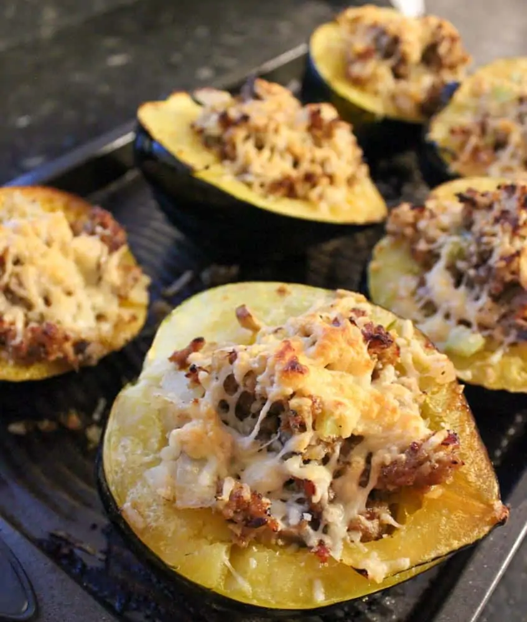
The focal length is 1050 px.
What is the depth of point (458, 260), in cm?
40.5
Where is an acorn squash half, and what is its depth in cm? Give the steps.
Position in the image: (275, 565)
Endpoints: (104, 441), (484, 534)
Apparent size = √((484 − 104)² + (534 − 441)²) = 391 px
True size ≈ 11.9 cm
Depth = focal length × true size ÷ apparent size = 1050 × 11.9 ÷ 391 = 32.0 cm
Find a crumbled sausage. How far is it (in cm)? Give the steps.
Position in the image: (422, 465)
Endpoints: (375, 485), (458, 448)
Apparent size = √((458 − 375)² + (485 − 448)²) = 91 px
True size ≈ 2.7 cm
Depth = focal length × true size ÷ apparent size = 1050 × 2.7 ÷ 91 = 31.2 cm
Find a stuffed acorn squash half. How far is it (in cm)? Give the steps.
Position in the image: (295, 450)
Endpoints: (105, 435), (491, 469)
Apparent size = √((491 − 105)² + (469 − 435)²) = 387 px
True size ≈ 11.7 cm
Depth = focal length × true size ÷ apparent size = 1050 × 11.7 ÷ 387 = 31.7 cm
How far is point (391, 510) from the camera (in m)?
0.322
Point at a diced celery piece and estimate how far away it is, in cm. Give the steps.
Position in the image: (464, 341)
Endpoints: (447, 341), (484, 342)
Apparent size = √((484 − 447)² + (342 − 341)²) = 37 px
True size ≈ 1.4 cm
Depth = focal length × true size ÷ apparent size = 1050 × 1.4 ÷ 37 = 39.7 cm
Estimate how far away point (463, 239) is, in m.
0.407
